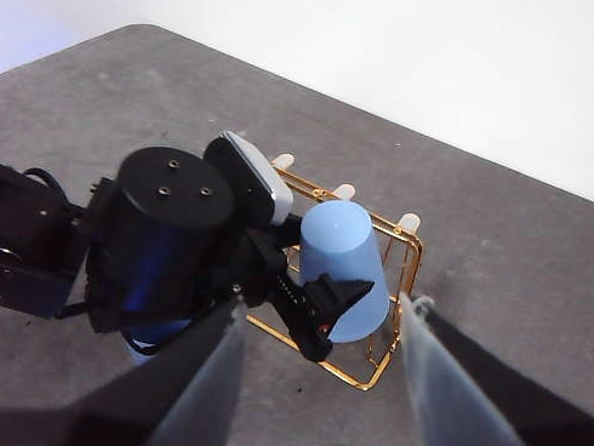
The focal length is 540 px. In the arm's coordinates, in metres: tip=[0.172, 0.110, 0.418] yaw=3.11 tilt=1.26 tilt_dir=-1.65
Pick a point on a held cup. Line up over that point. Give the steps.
Held cup: at (344, 262)
Going straight down, the gripper lands: below the picture
Offset right in the picture ~ 0.025 m
Offset up in the picture ~ 0.150 m
Picture right, in the arm's axes = (cos(yaw), sin(yaw)) = (cos(3.11), sin(3.11)) = (-1.000, 0.032)
Picture up, in the arm's axes = (-sin(yaw), cos(yaw)) = (-0.032, -1.000)
Move = offset right * picture right + offset up * picture up = 0.025 * (-1.000, 0.032) + 0.150 * (-0.032, -1.000) = (-0.030, -0.149) m
Goal = tip + move = (0.172, 0.110) + (-0.030, -0.149) = (0.142, -0.039) m
Length of the move = sqrt((-0.030)**2 + (-0.149)**2) = 0.152 m
Already lined up (within 0.02 m)? 0.152 >= 0.02, so no
